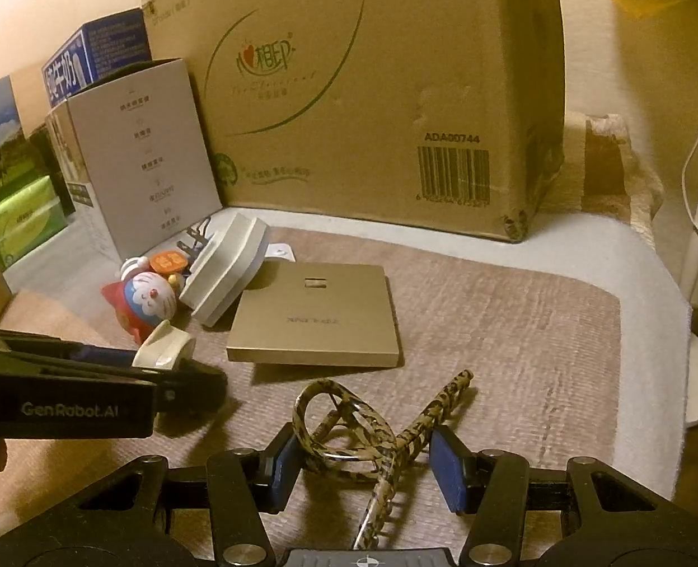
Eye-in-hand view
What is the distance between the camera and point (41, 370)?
10.0 centimetres.
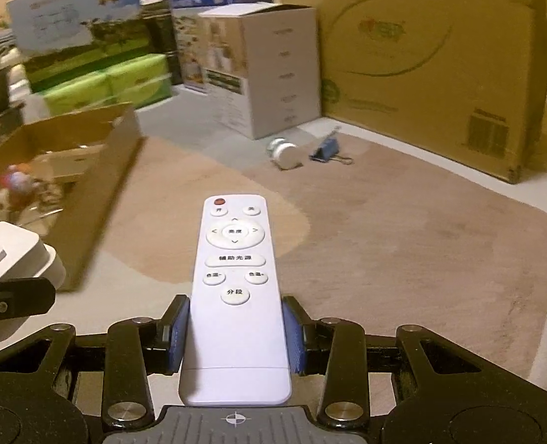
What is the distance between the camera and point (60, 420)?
4.8 centimetres.
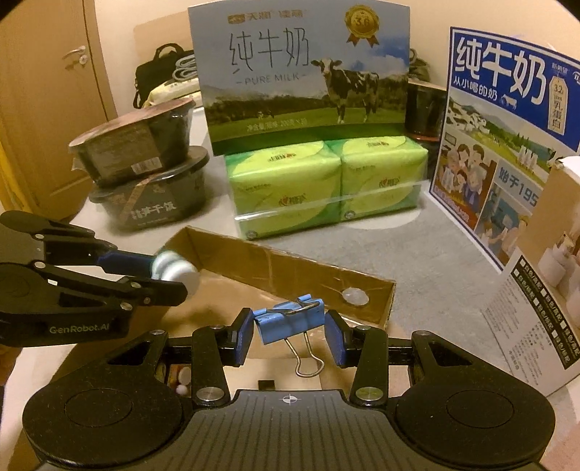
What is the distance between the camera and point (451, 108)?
28.5 centimetres.
